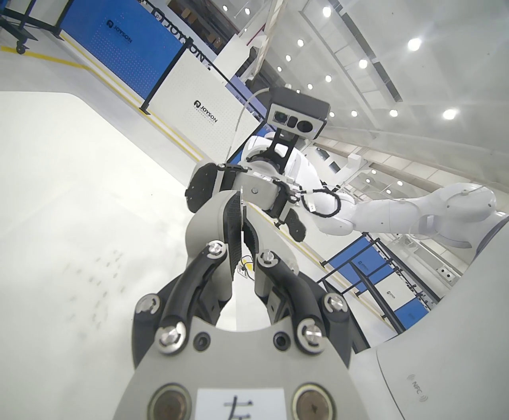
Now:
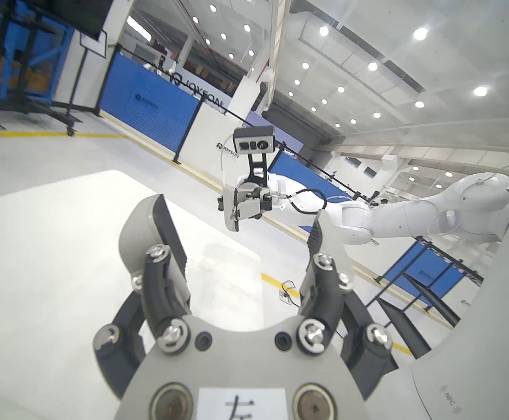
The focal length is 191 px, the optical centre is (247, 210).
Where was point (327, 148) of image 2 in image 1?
hidden
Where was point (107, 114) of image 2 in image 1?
[68, 37]
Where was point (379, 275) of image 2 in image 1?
[325, 260]
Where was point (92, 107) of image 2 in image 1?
[52, 25]
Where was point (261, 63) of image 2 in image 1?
[256, 26]
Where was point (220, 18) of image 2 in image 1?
out of view
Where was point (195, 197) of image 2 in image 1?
[162, 156]
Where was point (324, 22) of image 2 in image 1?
[329, 3]
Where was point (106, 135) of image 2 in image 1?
[62, 61]
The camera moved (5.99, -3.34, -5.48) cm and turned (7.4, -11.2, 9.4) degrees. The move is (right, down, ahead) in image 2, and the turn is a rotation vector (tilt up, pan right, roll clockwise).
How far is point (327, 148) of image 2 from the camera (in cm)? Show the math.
Same point in image 1: hidden, so can't triangulate
Depth by eye ≈ 676.5 cm
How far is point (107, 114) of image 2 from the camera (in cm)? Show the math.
Same point in image 1: (68, 37)
Lens distortion: too large to triangulate
Depth by eye ≈ 302.2 cm
